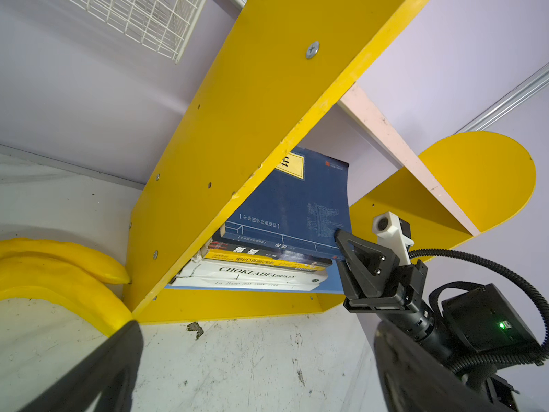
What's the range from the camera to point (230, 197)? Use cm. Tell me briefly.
The camera is 18.8 cm from point (230, 197).
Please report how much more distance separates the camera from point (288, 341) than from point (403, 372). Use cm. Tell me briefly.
About 44.6 cm further away.
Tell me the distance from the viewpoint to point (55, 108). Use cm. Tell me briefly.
Maybe 35.6 cm.
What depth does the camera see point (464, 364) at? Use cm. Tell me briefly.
Around 26.9 cm.
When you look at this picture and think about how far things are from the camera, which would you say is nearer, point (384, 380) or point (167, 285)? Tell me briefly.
Pretty sure it's point (384, 380).
